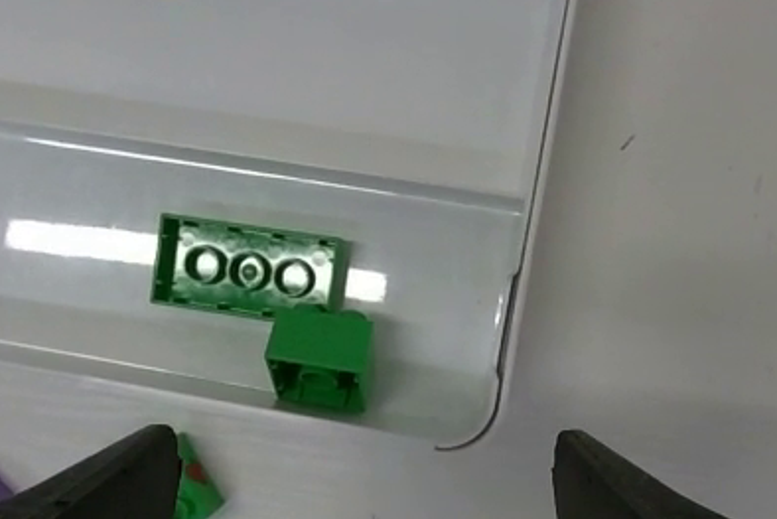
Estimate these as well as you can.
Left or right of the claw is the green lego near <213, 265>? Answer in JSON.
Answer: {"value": "left"}
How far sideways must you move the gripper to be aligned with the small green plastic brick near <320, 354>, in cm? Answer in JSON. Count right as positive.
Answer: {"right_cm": -1.7}
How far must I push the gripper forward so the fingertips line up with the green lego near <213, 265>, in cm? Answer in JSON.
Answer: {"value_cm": 11.4}
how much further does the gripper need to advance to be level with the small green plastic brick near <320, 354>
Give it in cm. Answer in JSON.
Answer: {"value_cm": 7.2}
